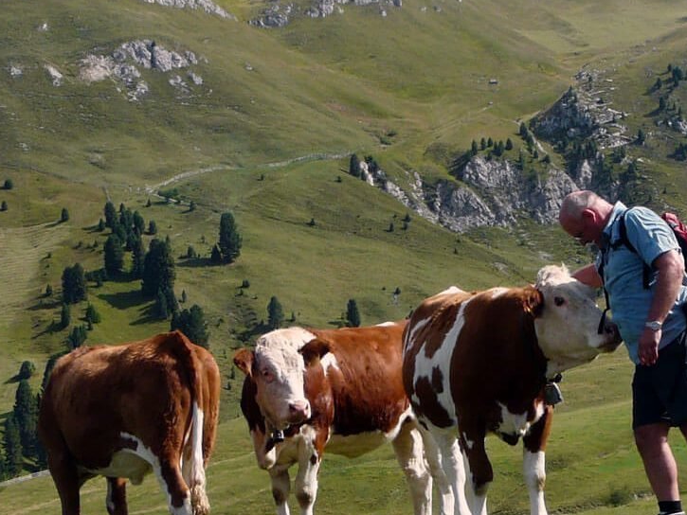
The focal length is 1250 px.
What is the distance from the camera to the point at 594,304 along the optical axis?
51.9 feet

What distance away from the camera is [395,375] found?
2157 cm

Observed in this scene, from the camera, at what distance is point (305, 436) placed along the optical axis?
68.4 ft

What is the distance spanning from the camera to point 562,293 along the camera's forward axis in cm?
1580

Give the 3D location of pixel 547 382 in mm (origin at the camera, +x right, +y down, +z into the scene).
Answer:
(2761, 1705, 16822)

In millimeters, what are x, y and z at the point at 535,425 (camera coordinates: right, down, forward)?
(2648, 2315, 17110)

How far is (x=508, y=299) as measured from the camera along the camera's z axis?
1714cm

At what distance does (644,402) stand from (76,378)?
368 inches

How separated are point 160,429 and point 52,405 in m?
2.65

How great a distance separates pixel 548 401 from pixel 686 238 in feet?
11.1

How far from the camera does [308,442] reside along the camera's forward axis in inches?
824

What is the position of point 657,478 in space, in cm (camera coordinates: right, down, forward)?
(371, 262, 1462)

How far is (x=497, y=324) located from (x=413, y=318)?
3.51 m

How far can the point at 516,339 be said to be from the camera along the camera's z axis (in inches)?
666

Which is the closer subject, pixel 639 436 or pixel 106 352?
pixel 639 436

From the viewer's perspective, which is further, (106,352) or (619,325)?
(106,352)

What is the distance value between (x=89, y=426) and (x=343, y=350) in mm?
4272

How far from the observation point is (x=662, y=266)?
545 inches

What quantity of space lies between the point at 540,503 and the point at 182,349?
6026mm
